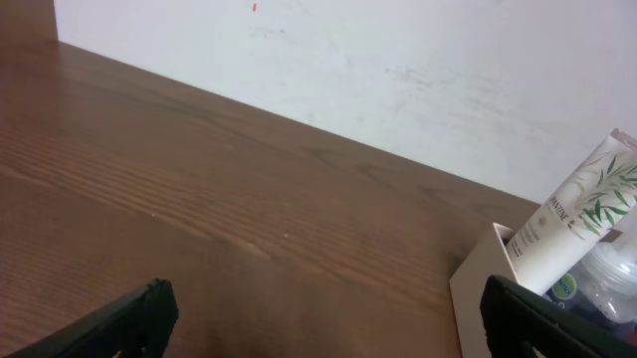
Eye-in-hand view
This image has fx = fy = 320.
TCP to the white plastic tube at (593,198) along tool axis = 139 mm
the white plastic tube at (593,198) side-to-side offset = 204 mm to the right
